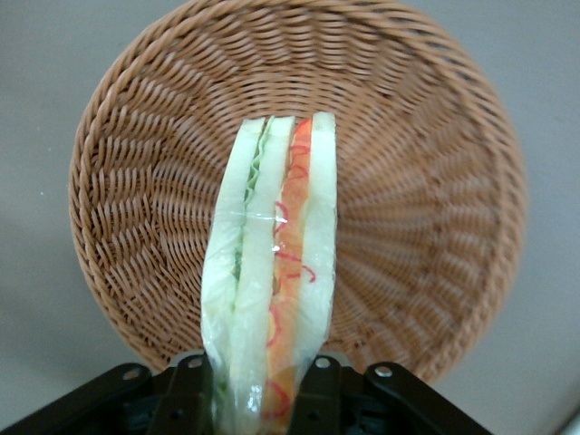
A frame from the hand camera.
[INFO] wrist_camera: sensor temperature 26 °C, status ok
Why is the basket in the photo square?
It isn't square; it's round.
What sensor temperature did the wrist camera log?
The wrist camera logged a sensor temperature of 26 °C.
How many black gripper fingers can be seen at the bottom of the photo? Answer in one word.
Two
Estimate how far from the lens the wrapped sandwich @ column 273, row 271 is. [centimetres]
Estimated at 13 cm.
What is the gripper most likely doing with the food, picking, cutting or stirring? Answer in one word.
Picking
